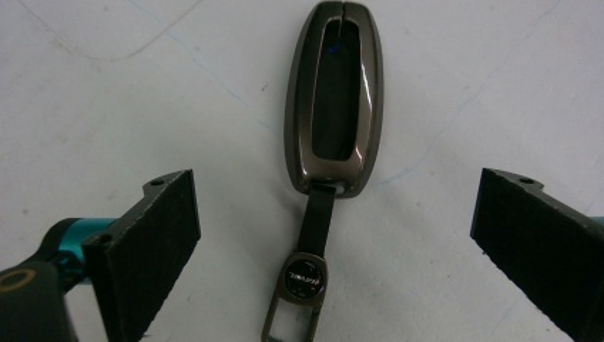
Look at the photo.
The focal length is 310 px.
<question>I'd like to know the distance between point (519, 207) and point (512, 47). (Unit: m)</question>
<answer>About 0.108 m.</answer>
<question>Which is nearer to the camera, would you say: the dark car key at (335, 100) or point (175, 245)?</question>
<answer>Going with point (175, 245).</answer>
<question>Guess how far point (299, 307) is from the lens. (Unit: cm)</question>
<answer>Around 13.0 cm.</answer>
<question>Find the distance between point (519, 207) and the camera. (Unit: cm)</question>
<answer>Looks like 7.7 cm.</answer>
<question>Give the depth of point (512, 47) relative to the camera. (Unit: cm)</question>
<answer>14.7 cm, roughly.</answer>
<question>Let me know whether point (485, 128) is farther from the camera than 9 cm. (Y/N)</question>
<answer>Y.</answer>
